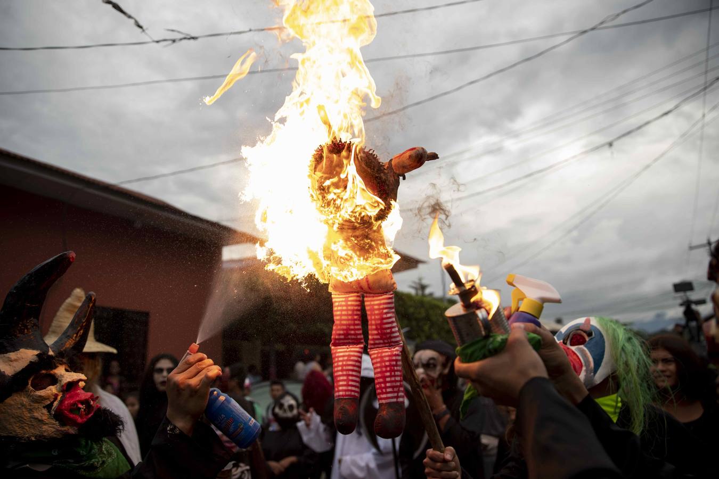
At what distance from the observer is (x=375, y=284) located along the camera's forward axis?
8.92ft

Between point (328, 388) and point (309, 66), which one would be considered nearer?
point (309, 66)

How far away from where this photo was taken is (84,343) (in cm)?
279

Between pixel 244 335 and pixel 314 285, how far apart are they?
2575 millimetres

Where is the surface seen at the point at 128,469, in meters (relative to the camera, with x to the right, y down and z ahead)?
(-1.35, 1.35, 2.85)

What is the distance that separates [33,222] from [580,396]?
5.22m

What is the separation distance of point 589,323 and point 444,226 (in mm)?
1065

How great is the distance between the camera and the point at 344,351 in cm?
272

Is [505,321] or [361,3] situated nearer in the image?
[505,321]

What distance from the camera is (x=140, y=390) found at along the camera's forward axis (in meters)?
4.80

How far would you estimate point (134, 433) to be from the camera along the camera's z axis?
4.37 metres

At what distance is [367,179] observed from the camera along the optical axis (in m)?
2.65

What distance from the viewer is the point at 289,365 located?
38.0 feet

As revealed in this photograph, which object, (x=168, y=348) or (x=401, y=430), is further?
(x=168, y=348)

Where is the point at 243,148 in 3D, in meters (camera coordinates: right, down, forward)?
(-0.74, -0.58, 3.10)

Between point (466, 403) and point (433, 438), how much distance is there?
81 centimetres

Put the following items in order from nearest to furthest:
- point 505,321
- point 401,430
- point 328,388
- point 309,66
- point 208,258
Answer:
point 505,321 < point 401,430 < point 309,66 < point 208,258 < point 328,388

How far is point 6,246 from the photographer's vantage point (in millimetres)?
4379

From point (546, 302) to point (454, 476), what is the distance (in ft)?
3.60

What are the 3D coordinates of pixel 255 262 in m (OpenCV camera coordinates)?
(-0.74, 0.16, 3.47)

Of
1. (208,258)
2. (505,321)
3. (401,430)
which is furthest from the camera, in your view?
(208,258)

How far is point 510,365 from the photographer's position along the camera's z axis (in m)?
1.35

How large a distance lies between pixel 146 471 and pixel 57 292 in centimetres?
477
